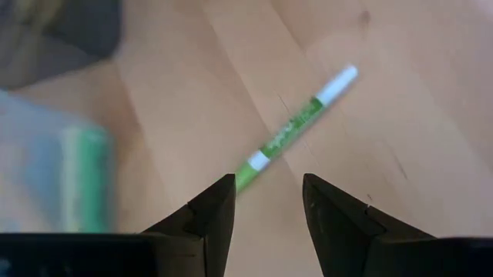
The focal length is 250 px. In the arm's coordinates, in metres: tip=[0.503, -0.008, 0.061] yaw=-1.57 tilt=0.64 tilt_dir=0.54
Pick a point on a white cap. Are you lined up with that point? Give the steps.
White cap: at (337, 85)
Where the gripper would land, going straight down: (298, 185)
Offset right in the picture ≈ 0.029 m
Offset up in the picture ≈ 0.065 m
Picture right, in the arm's axes = (cos(yaw), sin(yaw)) = (cos(-1.57), sin(-1.57)) = (0.001, -1.000)
Picture up, in the arm's axes = (-sin(yaw), cos(yaw)) = (1.000, 0.001)
Move = offset right · picture right + offset up · picture up = 0.029 · (0.001, -1.000) + 0.065 · (1.000, 0.001) = (0.065, -0.029) m
Goal = tip + move = (0.503, -0.008) + (0.065, -0.029) = (0.568, -0.037) m
Distance to move = √(0.065² + (-0.029)²) = 0.071 m
Lined up (within 0.02 m)? 0.071 ≥ 0.02, so no
